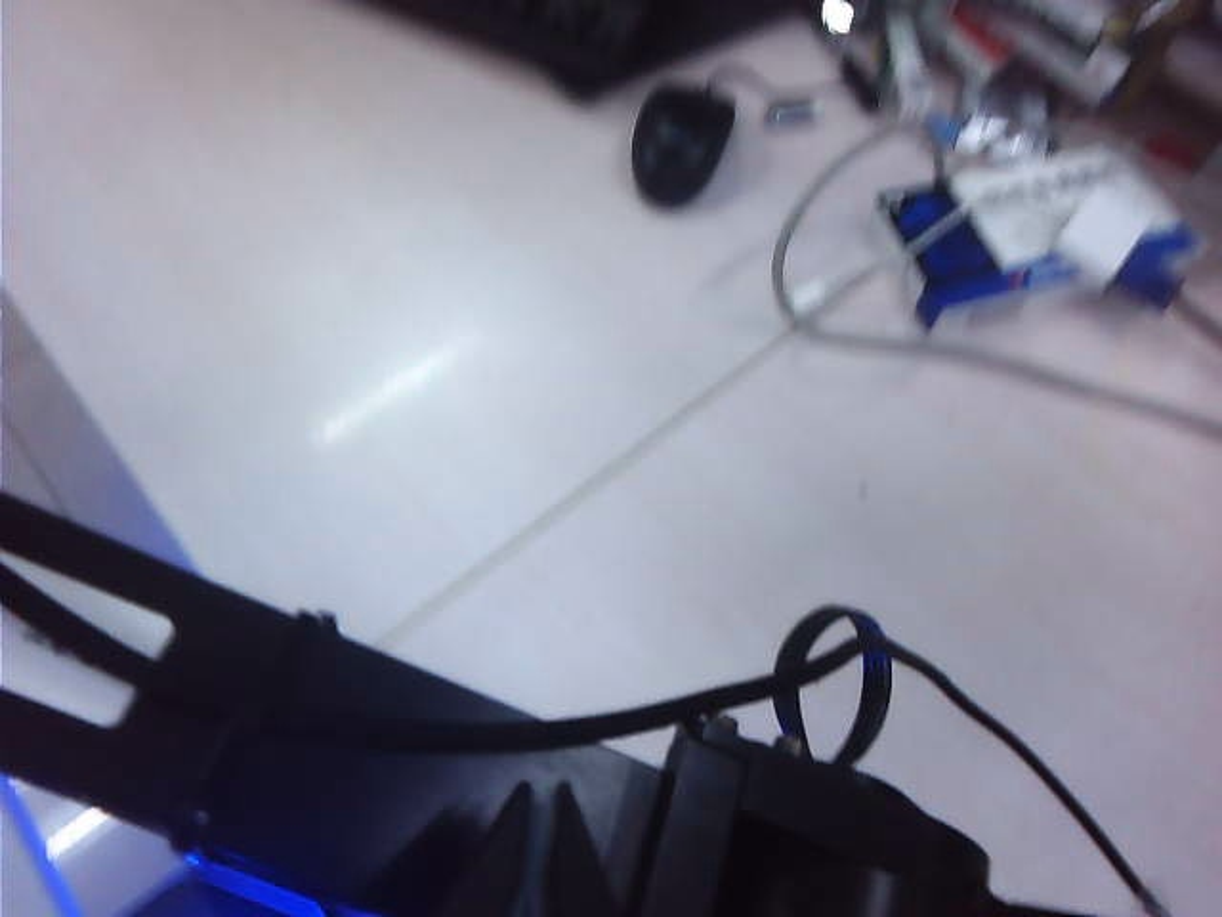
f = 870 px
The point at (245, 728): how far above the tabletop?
284 mm.
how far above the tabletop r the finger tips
317 mm.
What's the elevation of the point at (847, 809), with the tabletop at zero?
270 mm.
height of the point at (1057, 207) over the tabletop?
24 mm.
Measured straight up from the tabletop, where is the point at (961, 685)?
0 mm.
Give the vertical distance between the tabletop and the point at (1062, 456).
0 mm.
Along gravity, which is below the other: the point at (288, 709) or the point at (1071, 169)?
The point at (1071, 169).
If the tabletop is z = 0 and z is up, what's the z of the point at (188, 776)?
284 mm.
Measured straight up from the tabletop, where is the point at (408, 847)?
277 mm.
